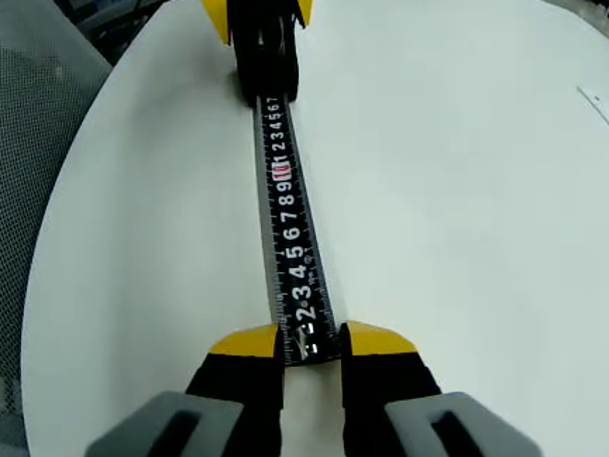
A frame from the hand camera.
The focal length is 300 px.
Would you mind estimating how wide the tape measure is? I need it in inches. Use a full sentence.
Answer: The real width of the tape measure is roughly 0.9 in.
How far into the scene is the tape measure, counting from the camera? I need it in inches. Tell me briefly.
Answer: The depth at the tape measure is 5.1 in.
